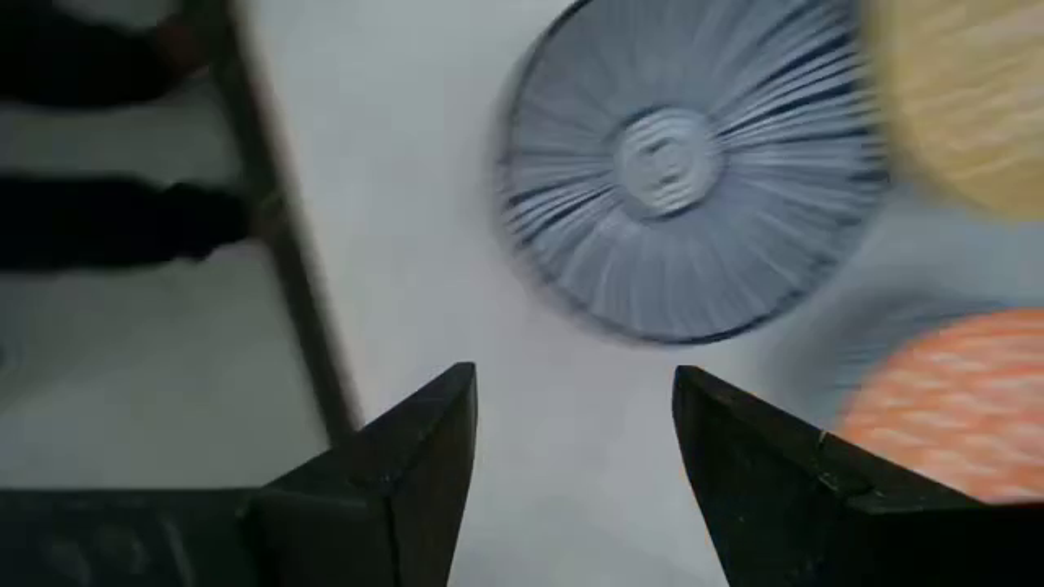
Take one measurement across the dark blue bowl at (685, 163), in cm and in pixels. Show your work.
Physical size ≈ 15.2 cm
Opposite edges: (503, 171), (884, 171)
Size in pixels = 884 − 503 = 381 px
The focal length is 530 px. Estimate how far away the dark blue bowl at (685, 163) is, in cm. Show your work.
Distance from the camera = focal length × physical size ÷ size in pixels = 530 × 15.2 ÷ 381 = 21.1 cm
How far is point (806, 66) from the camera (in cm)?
20.8
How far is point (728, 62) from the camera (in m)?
0.221
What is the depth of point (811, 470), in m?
0.063
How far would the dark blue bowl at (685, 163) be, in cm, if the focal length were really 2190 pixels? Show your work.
Distance from the camera = focal length × physical size ÷ size in pixels = 2190 × 15.2 ÷ 381 = 87.4 cm
